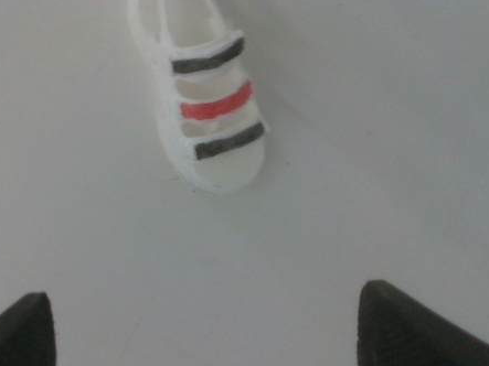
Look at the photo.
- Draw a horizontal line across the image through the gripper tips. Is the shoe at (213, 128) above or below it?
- above
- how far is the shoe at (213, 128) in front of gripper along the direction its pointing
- 0.177 metres
